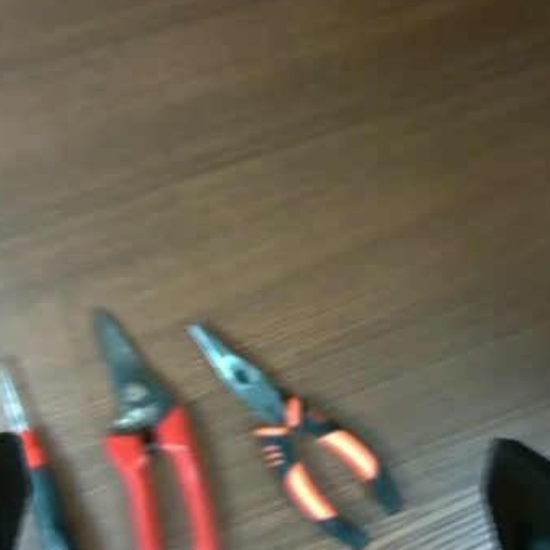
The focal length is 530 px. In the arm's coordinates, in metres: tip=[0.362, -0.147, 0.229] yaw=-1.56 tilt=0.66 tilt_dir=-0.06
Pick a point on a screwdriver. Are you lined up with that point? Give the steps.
Screwdriver: at (47, 512)
Where the gripper would land if lowered straight down: (236, 411)
Gap right in the image ≈ -0.109 m
Gap up in the image ≈ -0.057 m
Image right, in the arm's axes = (cos(yaw), sin(yaw)) = (cos(-1.56), sin(-1.56)) = (0.011, -1.000)
Image up, in the arm's axes = (-sin(yaw), cos(yaw)) = (1.000, 0.011)
Move = gap right × image right + gap up × image up = -0.109 × (0.011, -1.000) + (-0.057) × (1.000, 0.011) = (-0.058, 0.108) m
Target = tip + move = (0.362, -0.147) + (-0.058, 0.108) = (0.304, -0.039) m
Distance to move = √((-0.058)² + 0.108²) = 0.123 m
Lined up (within 0.02 m)? 0.123 ≥ 0.02, so no
